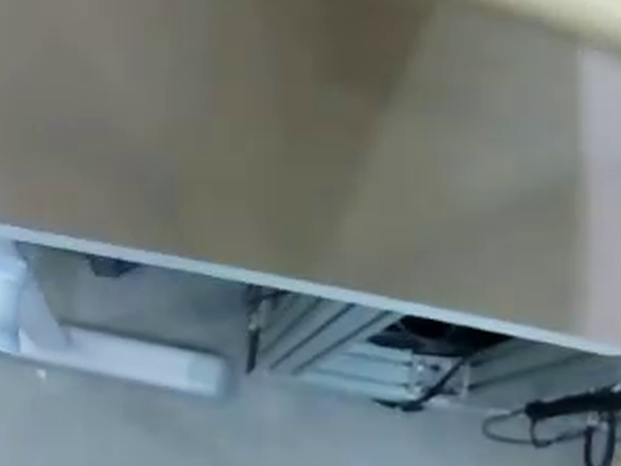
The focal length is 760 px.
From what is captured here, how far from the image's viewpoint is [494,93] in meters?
0.299

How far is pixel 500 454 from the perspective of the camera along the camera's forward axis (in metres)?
1.126

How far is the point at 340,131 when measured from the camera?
10.94 inches

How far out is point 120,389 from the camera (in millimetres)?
1014

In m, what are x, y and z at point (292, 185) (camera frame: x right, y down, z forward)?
(-0.006, -0.017, 0.267)

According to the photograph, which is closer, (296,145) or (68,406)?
(296,145)

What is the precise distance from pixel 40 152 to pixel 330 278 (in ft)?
0.356

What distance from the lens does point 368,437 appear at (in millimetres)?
1081

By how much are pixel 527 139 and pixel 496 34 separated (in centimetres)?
4.7

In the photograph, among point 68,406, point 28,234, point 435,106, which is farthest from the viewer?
point 68,406

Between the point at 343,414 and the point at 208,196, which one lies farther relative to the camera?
the point at 343,414

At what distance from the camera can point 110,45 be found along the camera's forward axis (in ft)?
0.873

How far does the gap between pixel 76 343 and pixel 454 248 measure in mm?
806

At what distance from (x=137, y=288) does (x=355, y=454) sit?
15.51 inches

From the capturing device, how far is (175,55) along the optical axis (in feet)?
0.888

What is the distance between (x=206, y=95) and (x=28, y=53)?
0.218ft

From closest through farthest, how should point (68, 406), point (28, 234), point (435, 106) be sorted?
point (28, 234) < point (435, 106) < point (68, 406)

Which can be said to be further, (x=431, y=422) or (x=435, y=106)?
(x=431, y=422)

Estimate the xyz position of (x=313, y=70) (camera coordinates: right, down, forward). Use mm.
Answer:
(2, -61, 283)

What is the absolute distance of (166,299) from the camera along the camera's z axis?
3.426 ft

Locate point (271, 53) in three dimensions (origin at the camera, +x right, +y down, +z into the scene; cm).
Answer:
(-1.3, -6.7, 28.0)

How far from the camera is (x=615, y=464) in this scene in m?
1.159

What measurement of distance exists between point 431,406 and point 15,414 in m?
0.609
